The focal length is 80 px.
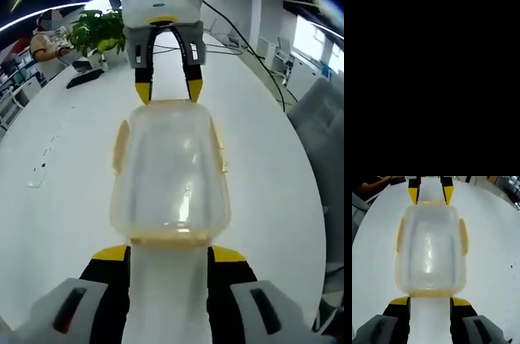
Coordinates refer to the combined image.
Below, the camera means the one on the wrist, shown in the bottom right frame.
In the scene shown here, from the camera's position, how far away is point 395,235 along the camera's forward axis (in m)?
0.199

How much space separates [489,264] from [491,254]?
0.034m

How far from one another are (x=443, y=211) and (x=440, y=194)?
106mm

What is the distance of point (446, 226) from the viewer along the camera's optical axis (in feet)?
0.706

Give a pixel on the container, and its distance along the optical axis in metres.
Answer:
(429, 246), 0.198 metres

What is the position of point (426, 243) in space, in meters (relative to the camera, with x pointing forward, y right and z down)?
(0.200, -0.024, -0.041)

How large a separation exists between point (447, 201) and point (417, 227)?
0.347ft

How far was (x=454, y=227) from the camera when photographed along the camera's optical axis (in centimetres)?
21.6

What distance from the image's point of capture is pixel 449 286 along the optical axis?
0.180 meters

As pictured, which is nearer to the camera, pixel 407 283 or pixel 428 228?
pixel 407 283

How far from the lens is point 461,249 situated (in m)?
0.203

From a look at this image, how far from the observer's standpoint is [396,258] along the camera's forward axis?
186 millimetres

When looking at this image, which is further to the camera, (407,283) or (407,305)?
(407,283)

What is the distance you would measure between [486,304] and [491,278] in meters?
0.076

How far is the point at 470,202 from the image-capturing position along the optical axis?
0.838ft

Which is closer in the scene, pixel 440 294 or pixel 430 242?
pixel 440 294

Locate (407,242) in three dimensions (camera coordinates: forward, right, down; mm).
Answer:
(197, -71, -45)

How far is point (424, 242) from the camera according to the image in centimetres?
20.0
